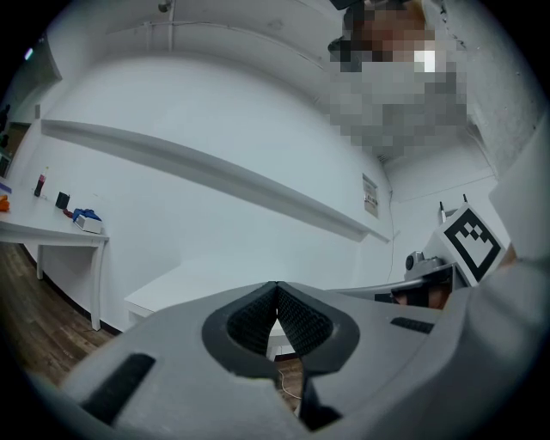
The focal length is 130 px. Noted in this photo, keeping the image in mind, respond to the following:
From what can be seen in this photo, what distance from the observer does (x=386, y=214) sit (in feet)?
5.24

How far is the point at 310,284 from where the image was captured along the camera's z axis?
1.05 metres

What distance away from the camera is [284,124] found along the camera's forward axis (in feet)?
3.49

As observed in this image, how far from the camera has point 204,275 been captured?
26.79 inches

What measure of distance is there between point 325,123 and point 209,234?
5.904ft

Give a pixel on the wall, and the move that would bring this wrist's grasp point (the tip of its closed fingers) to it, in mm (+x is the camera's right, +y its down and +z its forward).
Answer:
(215, 112), offset (-491, -907, 696)

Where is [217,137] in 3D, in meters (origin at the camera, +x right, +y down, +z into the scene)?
(-0.406, -0.569, 0.780)

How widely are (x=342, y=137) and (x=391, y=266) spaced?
1.98m

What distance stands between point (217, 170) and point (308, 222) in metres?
0.87

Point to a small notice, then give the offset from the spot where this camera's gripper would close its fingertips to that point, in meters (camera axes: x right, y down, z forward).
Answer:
[370, 193], offset (1.281, -0.394, 1.406)

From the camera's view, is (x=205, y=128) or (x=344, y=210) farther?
(x=344, y=210)

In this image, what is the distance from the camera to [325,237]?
1.20 meters

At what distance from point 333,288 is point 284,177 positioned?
1141mm

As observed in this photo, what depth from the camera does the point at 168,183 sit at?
739 millimetres

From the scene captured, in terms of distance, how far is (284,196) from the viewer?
1.08 meters

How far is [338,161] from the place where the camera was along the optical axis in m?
1.28

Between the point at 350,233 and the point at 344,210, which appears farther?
the point at 350,233

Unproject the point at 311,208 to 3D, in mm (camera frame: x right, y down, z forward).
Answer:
(334, -98, 1185)

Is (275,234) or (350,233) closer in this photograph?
(275,234)
